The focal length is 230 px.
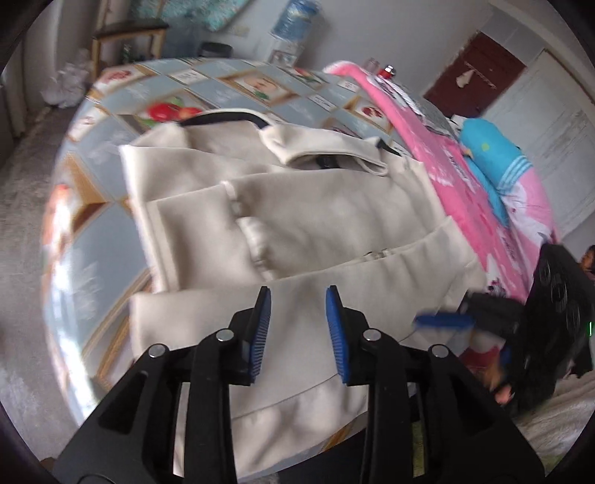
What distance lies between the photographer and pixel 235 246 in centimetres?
17.3

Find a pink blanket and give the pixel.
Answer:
[483,194]

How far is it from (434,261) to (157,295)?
0.320 meters

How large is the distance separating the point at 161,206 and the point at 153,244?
0.105 feet

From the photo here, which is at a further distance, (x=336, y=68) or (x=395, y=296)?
(x=336, y=68)

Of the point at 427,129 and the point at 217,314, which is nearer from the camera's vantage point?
the point at 217,314

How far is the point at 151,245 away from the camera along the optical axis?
14.6 cm

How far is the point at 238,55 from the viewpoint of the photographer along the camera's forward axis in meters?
1.414

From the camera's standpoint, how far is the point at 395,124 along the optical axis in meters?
0.570

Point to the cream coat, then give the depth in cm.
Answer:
(298, 209), 23.9 cm

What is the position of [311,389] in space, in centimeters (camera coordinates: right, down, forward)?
(0.9, 11.8, 14.8)

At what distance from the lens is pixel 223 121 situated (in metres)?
0.251

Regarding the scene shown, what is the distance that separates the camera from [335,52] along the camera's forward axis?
1653 millimetres

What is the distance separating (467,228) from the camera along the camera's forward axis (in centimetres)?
43.3

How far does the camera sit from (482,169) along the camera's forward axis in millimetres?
860

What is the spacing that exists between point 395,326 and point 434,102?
3.346 meters

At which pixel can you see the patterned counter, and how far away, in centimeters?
(112,231), 14.9 centimeters

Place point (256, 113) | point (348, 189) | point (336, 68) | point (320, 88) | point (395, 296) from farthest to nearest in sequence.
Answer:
point (336, 68)
point (320, 88)
point (348, 189)
point (256, 113)
point (395, 296)

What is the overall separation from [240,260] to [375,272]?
5.12 inches

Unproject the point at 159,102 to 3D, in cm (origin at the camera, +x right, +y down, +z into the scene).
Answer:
(-20.4, -19.6, 24.7)
